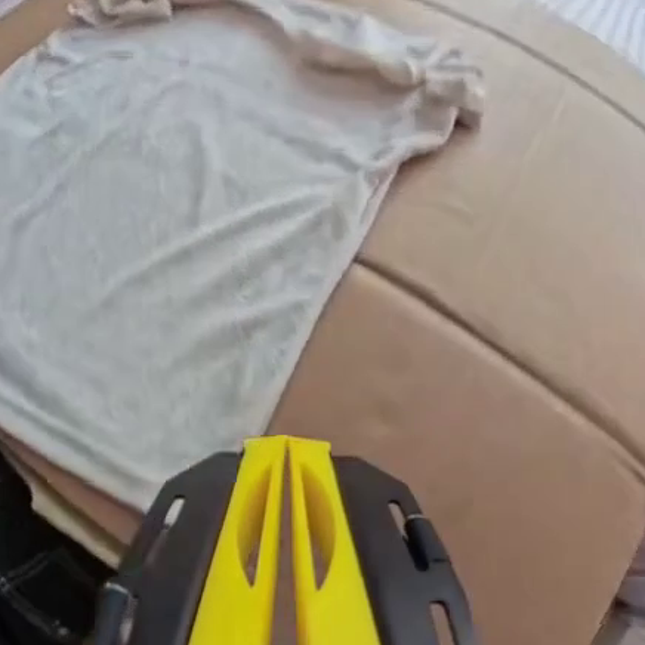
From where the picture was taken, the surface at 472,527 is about 253 millimetres away.
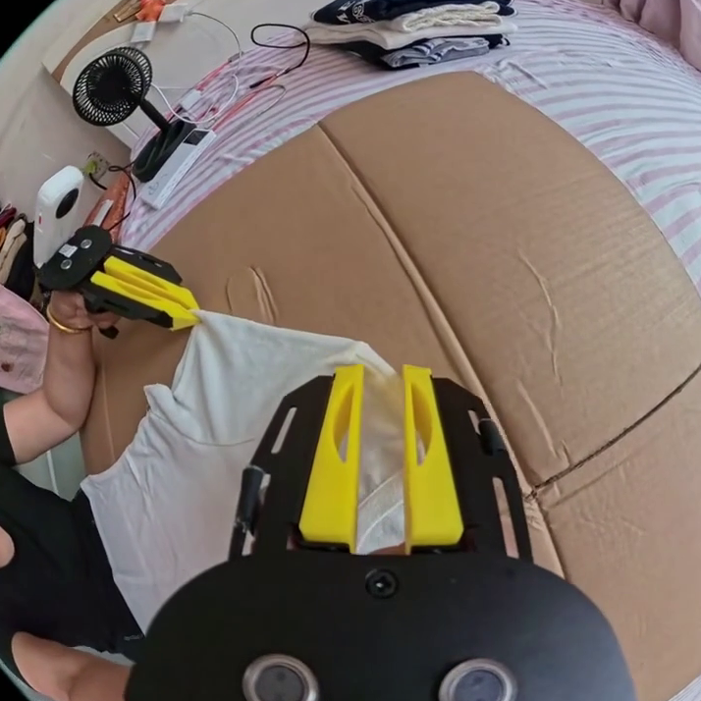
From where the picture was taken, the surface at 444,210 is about 231 millimetres away.
